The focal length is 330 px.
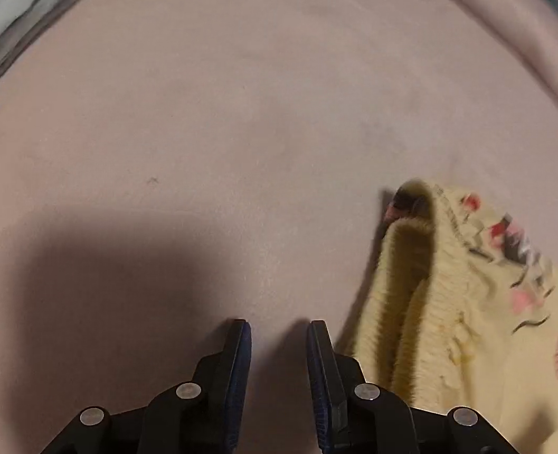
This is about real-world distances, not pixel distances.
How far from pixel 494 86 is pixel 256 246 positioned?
34.1 centimetres

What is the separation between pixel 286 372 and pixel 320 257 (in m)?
0.05

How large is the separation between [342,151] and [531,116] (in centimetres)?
34.9

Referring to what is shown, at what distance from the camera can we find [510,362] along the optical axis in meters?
0.14

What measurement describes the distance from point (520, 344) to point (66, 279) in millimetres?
236

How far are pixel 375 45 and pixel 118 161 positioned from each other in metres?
0.20

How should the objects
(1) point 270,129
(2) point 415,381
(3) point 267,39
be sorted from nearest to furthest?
(2) point 415,381
(1) point 270,129
(3) point 267,39

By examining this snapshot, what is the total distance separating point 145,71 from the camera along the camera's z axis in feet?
0.44

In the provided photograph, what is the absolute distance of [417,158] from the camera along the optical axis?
176 mm

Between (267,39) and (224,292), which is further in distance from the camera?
(267,39)

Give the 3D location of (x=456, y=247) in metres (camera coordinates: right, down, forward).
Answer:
(0.072, 0.008, 0.118)

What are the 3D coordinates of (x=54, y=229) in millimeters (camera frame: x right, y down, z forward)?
(-83, 0, 99)

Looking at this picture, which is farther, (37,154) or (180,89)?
(180,89)

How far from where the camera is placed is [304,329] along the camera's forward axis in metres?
0.12

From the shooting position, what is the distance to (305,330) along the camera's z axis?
0.391 feet

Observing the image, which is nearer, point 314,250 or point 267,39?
point 314,250

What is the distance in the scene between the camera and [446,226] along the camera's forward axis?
119 millimetres

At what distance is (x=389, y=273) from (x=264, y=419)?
0.08 m

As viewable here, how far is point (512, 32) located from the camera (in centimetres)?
36.1

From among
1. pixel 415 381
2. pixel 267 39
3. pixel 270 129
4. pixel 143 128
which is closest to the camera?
pixel 415 381

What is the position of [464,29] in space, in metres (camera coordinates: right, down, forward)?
(0.244, -0.268, 0.321)

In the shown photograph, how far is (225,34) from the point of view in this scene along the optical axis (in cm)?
15.9

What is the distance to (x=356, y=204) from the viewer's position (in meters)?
0.15
